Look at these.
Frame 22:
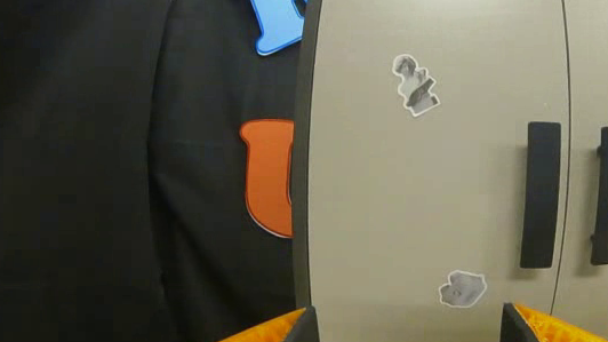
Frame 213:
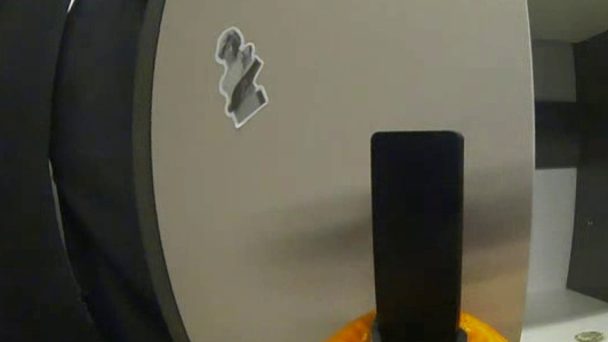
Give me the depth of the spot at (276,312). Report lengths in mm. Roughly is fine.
227 mm
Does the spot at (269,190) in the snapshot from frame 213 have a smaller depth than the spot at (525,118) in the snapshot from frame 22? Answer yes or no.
yes
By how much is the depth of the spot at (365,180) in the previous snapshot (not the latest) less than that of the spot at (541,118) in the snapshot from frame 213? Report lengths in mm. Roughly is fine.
125 mm
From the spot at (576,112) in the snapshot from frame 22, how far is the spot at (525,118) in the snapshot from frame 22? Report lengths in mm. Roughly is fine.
50 mm
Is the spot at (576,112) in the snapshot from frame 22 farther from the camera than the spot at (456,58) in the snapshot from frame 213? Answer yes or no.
yes
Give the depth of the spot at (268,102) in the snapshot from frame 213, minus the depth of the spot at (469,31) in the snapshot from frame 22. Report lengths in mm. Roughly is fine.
-61 mm
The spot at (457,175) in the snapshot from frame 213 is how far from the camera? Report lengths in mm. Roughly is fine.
103 mm
